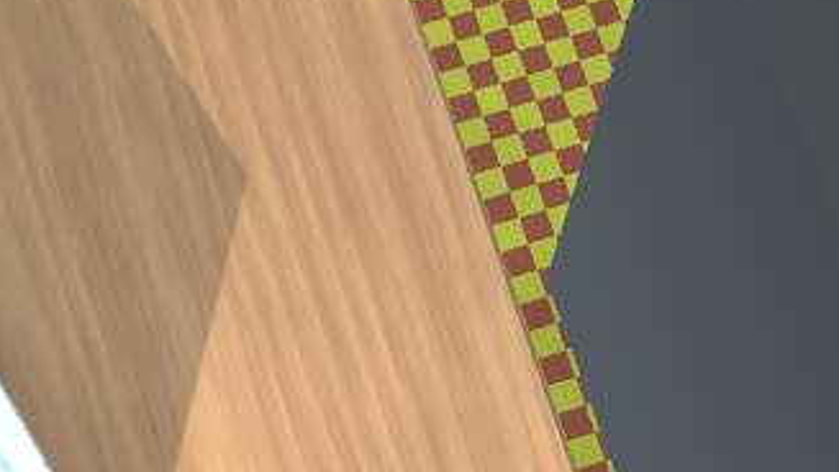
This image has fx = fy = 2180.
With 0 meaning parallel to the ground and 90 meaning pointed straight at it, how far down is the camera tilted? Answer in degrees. 72
